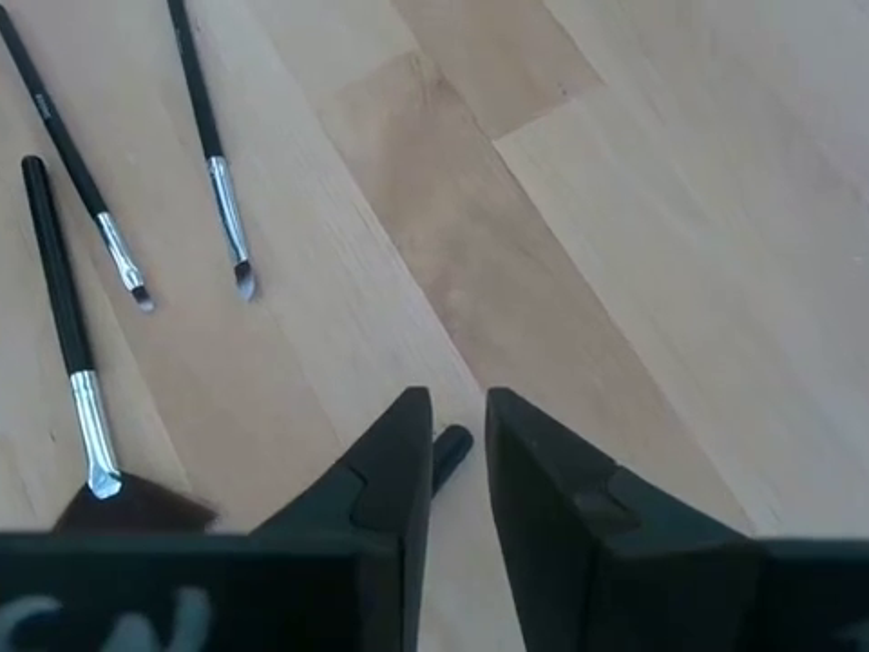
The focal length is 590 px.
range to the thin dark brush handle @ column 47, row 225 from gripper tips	17 cm.
